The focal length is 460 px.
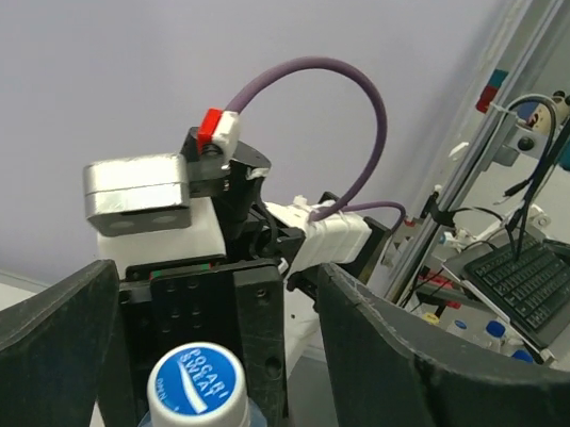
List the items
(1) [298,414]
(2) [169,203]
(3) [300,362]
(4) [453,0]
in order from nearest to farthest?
(2) [169,203] → (4) [453,0] → (1) [298,414] → (3) [300,362]

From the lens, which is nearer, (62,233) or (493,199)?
(493,199)

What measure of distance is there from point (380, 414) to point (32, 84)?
2.829 feet

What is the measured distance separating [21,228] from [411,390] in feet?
3.24

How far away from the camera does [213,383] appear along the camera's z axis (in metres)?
0.14

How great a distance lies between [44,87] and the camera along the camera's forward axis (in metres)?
0.77

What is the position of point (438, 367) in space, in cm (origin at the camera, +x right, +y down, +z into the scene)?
(2.2, 2.3, 7.0)

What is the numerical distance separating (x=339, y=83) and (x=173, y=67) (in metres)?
0.29

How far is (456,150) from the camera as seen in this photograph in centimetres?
85.3

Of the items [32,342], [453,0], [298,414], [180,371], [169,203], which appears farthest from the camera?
[298,414]

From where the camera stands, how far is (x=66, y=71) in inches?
29.86

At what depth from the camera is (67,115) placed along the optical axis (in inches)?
31.19

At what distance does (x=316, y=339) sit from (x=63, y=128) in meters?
0.67

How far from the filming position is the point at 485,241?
84.1 centimetres

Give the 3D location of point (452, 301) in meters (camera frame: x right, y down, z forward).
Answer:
(0.517, 0.278, 1.505)

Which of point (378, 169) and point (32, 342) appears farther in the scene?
point (378, 169)

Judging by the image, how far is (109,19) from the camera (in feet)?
2.39

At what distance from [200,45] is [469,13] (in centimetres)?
44.4

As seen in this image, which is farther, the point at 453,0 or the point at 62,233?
the point at 62,233

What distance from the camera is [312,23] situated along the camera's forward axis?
2.520ft

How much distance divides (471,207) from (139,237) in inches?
28.70

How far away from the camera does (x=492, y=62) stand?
82.4 centimetres

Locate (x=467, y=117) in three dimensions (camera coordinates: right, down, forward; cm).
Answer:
(32.0, -17.0, 86.1)
